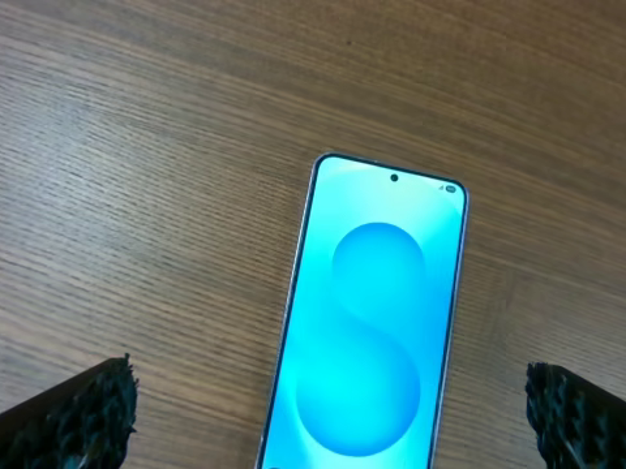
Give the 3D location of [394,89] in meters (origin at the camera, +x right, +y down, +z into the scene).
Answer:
(0.039, -0.069, 0.199)

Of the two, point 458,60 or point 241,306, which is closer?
point 241,306

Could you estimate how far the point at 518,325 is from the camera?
0.622 feet

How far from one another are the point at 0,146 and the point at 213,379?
12.7cm

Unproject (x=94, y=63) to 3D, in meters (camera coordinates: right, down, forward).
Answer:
(-0.093, -0.073, 0.186)

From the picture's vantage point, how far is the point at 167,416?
0.555ft

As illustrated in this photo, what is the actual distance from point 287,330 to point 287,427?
38 mm

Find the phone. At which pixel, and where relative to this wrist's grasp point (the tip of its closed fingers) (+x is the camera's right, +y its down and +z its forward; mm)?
(371, 325), offset (19, 4, 80)

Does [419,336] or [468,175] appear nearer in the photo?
[419,336]

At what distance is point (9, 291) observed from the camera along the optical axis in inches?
6.70

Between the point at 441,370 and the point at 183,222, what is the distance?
12.6cm

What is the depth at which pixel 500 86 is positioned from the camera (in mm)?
204

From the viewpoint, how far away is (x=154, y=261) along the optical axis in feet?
0.582

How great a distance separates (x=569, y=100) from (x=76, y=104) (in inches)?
9.13

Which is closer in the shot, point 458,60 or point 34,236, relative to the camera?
point 34,236

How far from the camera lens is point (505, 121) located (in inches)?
7.96

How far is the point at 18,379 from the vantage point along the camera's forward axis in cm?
16.6

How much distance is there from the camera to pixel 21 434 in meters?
0.066
